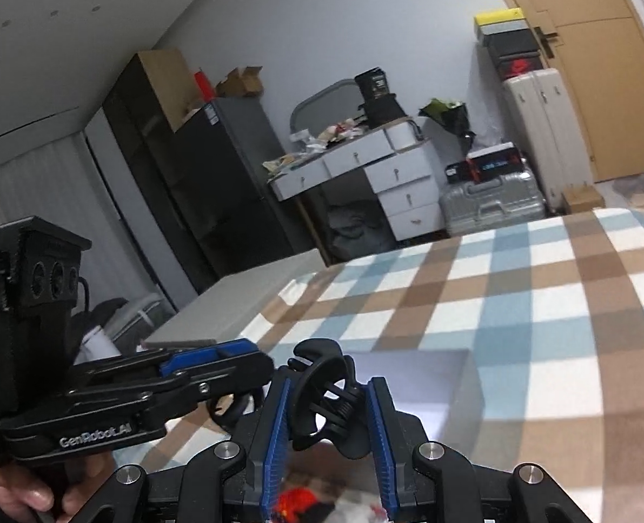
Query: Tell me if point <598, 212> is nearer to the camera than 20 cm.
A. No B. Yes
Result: A
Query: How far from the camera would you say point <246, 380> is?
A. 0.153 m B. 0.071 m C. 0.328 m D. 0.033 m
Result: A
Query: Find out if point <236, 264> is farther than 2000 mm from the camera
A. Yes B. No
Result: A
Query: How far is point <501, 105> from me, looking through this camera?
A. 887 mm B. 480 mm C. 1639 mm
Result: C
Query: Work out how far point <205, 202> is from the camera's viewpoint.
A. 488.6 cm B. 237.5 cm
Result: B
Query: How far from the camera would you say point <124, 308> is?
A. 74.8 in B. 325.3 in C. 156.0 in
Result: A
